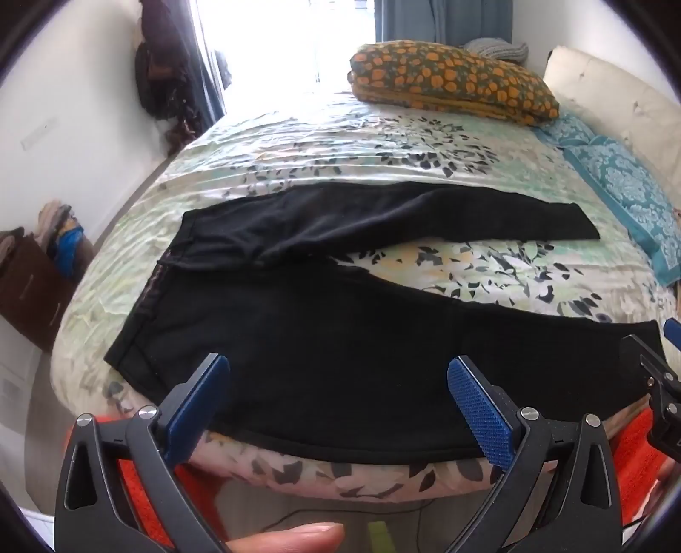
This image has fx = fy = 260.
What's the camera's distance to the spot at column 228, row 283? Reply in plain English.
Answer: Close to 33.4 centimeters.
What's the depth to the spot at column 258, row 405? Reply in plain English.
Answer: Roughly 22.9 centimeters from the viewpoint.
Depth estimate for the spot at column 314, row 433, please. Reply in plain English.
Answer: It's 20.7 centimeters away.
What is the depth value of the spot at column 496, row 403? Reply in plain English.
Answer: The depth is 6.7 centimeters.
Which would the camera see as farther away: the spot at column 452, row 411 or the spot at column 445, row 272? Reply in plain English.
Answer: My answer is the spot at column 445, row 272.
